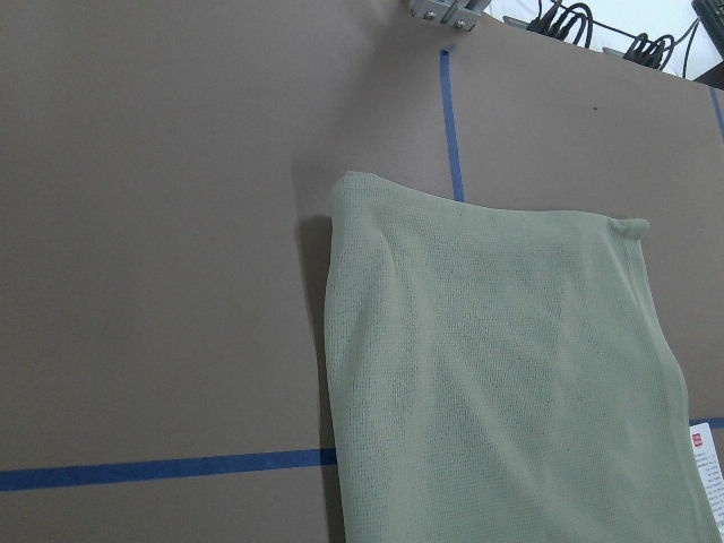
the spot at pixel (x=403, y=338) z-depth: 379mm.
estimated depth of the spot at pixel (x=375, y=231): 397mm.
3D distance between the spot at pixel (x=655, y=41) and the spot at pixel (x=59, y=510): 858mm.
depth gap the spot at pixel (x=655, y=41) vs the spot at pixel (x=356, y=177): 331mm.
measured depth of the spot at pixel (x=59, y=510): 272mm.
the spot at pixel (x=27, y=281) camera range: 298mm.
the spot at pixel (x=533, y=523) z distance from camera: 376mm.
